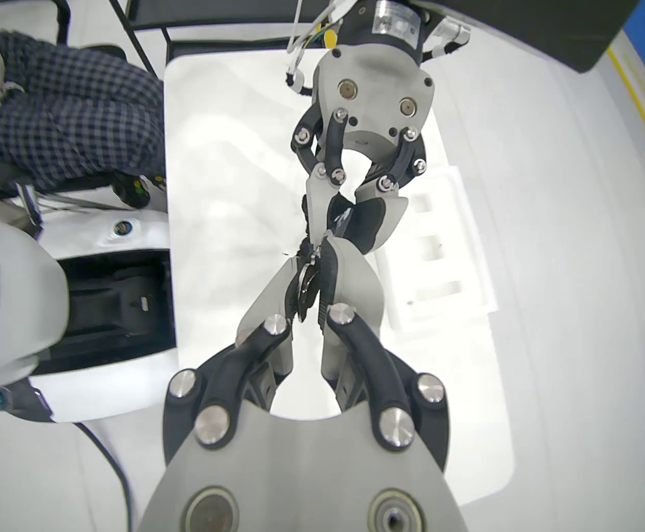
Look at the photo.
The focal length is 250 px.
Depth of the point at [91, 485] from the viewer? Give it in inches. 32.4 in.
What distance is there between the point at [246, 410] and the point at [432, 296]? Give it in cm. 46.2 cm.
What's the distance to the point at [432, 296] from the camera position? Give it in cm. 46.4 cm.
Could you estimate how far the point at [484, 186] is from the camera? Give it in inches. 50.7 in.
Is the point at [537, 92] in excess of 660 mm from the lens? Yes.
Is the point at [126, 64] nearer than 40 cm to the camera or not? No.
